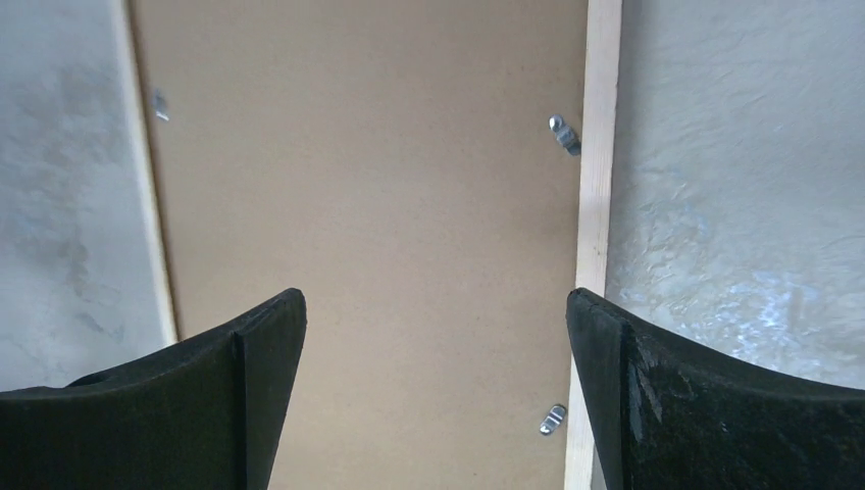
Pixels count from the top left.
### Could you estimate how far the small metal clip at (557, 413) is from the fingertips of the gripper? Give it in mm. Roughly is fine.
approx. 157 millimetres

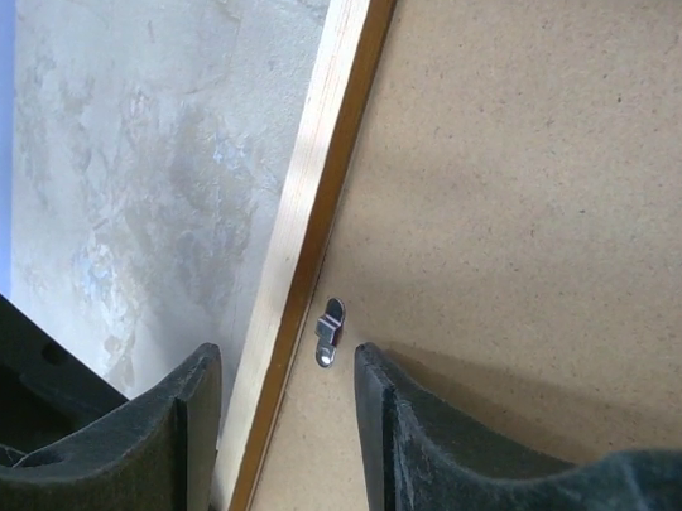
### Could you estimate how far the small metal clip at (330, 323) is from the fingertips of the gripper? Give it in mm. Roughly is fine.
approx. 22 millimetres

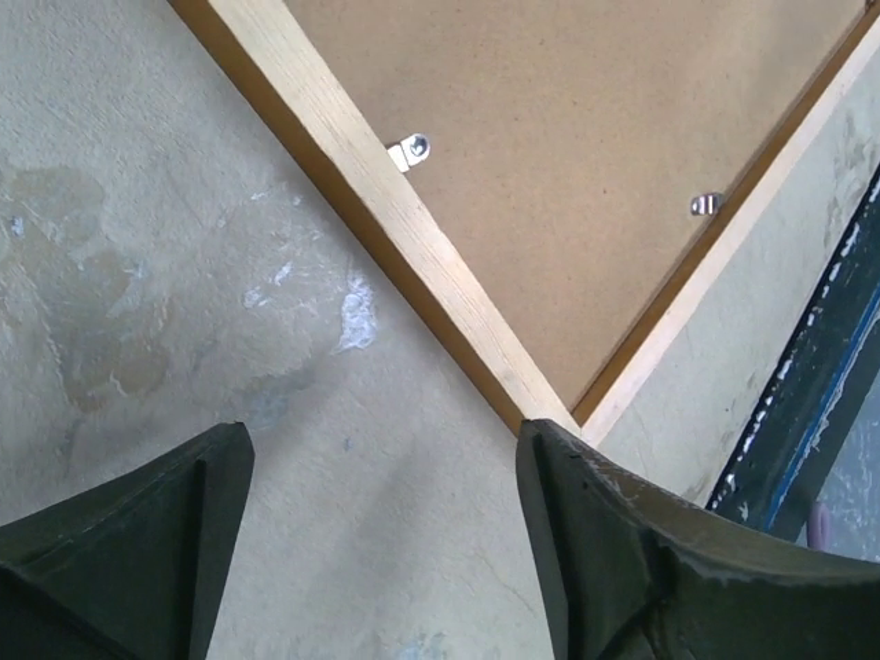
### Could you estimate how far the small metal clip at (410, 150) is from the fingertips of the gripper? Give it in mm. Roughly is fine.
approx. 81 millimetres

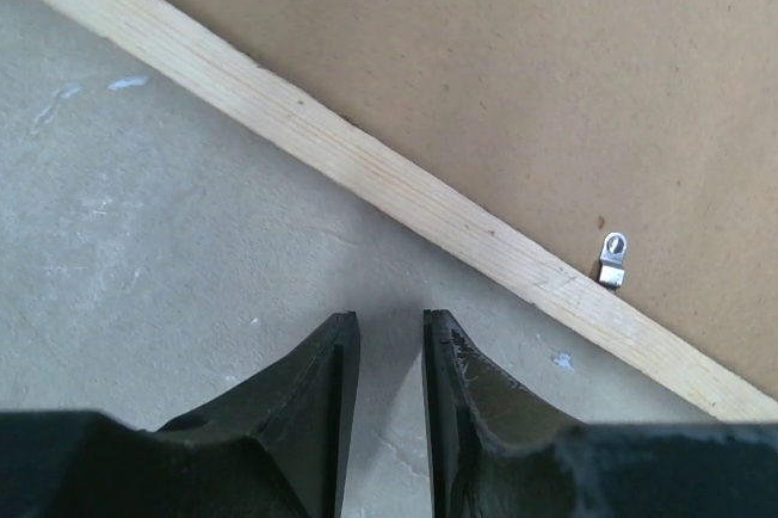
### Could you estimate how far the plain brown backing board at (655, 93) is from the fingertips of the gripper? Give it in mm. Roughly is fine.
approx. 103 millimetres

